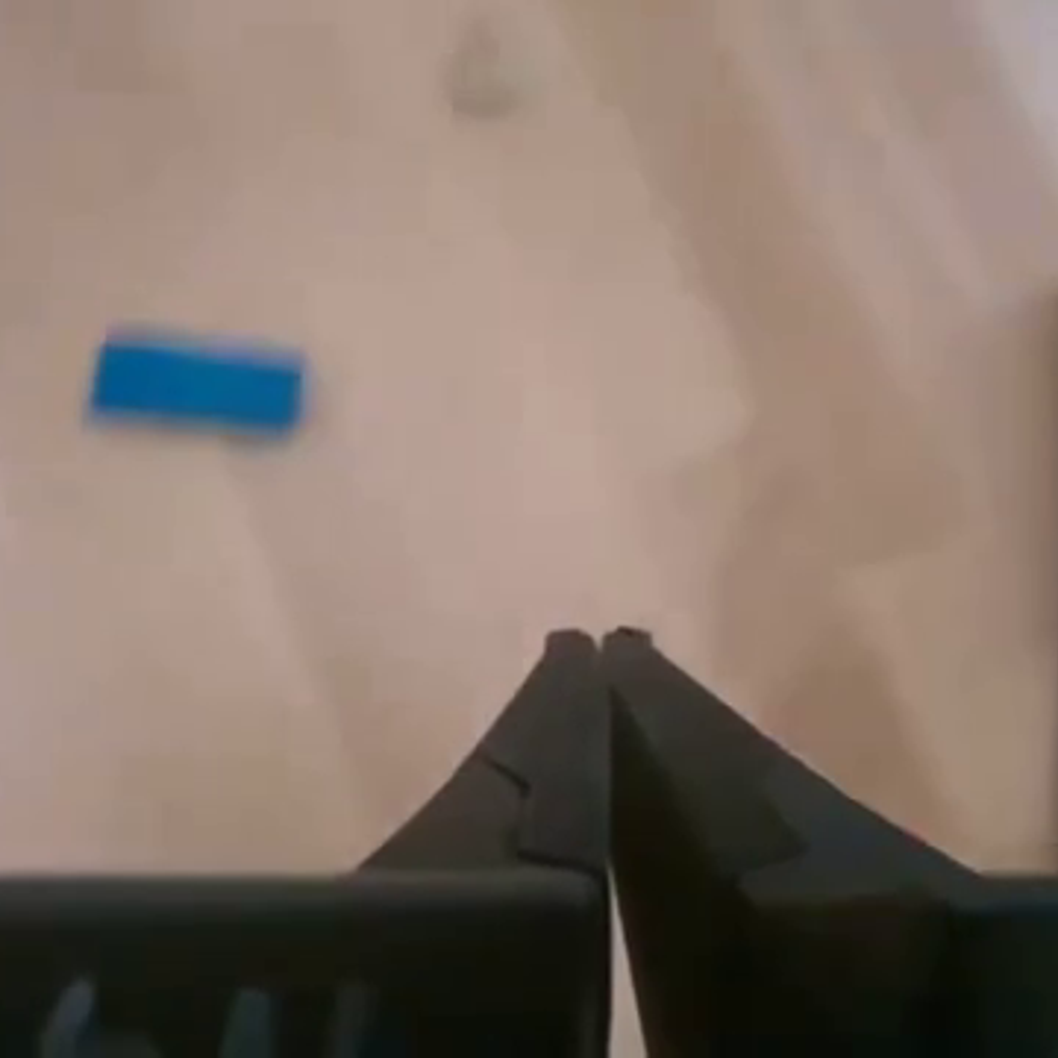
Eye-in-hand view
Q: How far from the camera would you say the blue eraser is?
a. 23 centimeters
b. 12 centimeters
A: a.
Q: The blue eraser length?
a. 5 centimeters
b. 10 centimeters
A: a.
